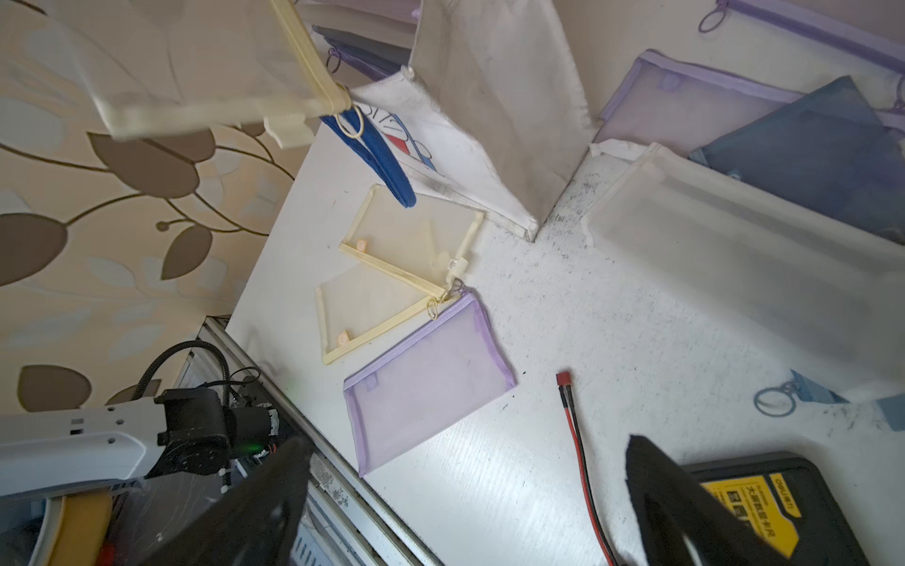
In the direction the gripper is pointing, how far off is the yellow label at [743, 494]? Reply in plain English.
Approximately 77mm.
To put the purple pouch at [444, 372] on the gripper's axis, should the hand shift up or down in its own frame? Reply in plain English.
Move down.
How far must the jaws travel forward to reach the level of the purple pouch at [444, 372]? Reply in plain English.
Something like 232mm.
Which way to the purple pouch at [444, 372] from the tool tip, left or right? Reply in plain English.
left
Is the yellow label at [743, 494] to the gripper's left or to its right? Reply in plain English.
Should be right.
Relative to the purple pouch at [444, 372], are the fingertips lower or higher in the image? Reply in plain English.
In the image, the fingertips appear lower than the purple pouch at [444, 372].
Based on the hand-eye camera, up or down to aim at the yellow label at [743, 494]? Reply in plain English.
It's down.
